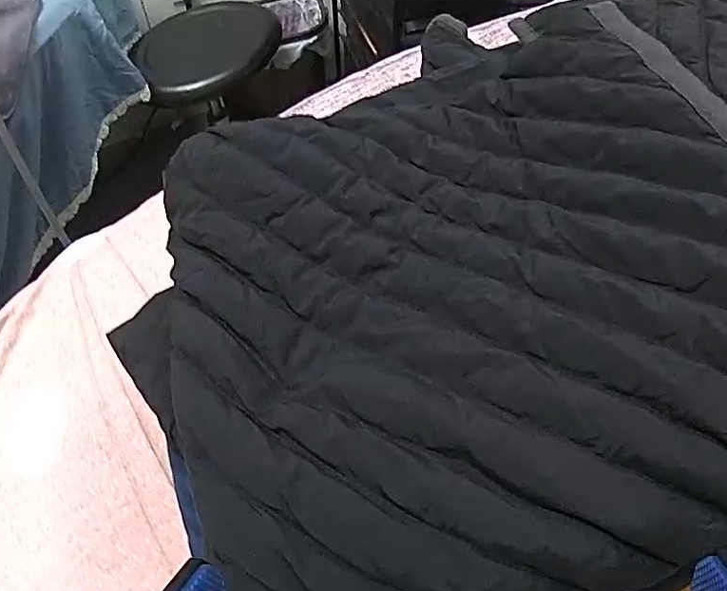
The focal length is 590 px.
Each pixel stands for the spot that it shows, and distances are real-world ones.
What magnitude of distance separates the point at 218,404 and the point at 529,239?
0.126m

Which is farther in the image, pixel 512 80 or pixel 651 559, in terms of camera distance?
pixel 512 80

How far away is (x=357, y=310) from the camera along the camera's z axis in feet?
0.686

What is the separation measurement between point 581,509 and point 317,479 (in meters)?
0.078

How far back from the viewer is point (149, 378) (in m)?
0.242

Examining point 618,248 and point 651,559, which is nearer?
point 651,559

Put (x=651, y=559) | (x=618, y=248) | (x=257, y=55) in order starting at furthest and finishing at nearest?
(x=257, y=55) → (x=618, y=248) → (x=651, y=559)

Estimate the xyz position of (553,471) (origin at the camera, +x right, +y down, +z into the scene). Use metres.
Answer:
(0.055, 0.051, 0.157)

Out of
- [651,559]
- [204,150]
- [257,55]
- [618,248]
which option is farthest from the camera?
[257,55]

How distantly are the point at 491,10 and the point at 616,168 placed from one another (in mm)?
811

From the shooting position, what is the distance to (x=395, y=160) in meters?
0.251

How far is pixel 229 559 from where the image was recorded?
16.1 centimetres

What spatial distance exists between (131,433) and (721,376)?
370 millimetres

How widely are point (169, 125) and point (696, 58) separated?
1.551 metres

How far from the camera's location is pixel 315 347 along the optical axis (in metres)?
0.204

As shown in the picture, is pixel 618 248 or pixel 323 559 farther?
pixel 618 248

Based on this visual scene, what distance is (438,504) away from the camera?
0.158 meters

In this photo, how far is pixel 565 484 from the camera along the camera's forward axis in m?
0.155

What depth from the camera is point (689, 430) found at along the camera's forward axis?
15.6 centimetres

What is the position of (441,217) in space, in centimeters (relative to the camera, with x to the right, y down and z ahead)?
(3.0, -3.1, 23.0)

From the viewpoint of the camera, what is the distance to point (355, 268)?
219 millimetres

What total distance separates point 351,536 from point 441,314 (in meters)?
0.081

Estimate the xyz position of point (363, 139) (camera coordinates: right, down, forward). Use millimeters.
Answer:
(-1, -71, 258)
